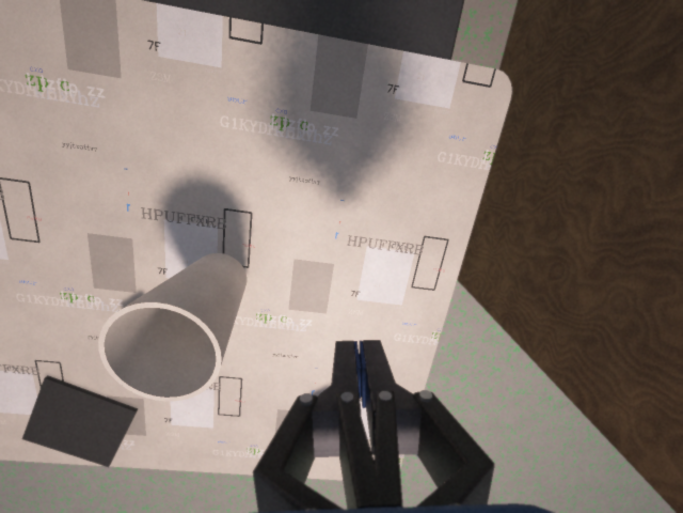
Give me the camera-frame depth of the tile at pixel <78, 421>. It's about 325 millimeters away.
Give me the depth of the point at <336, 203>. It's about 266 millimeters away.
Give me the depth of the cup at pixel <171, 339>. It's about 229 millimeters away.
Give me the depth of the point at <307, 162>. It's about 254 millimeters away.
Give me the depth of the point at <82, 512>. It's about 1331 millimeters away.
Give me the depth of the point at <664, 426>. It's about 373 millimeters away.
